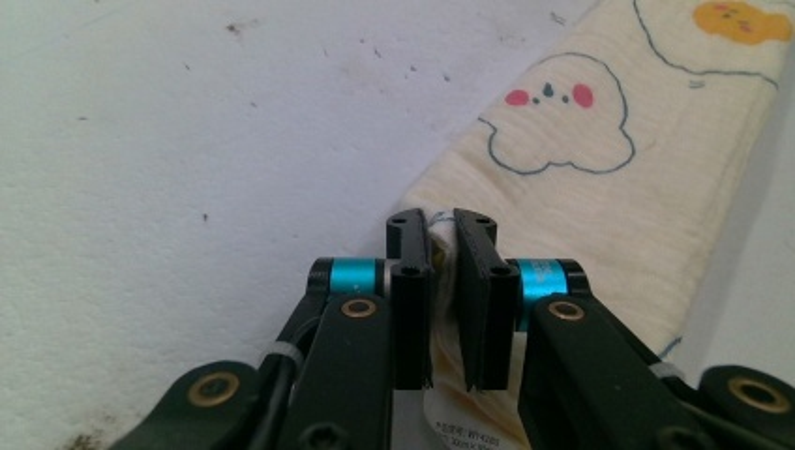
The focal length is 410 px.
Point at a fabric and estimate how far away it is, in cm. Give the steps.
Location: (597, 162)
Edge pixels: (498, 100), (693, 295)
Size in the image = sqrt((693 - 498)**2 + (295 - 100)**2) = 276 px
Actual size ~ 8.9 cm
Distance = focal length * actual size / size in the image = 410 * 8.9 / 276 = 13.2 cm
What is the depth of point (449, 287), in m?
0.095
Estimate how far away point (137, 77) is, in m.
0.146
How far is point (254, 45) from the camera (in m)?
0.161
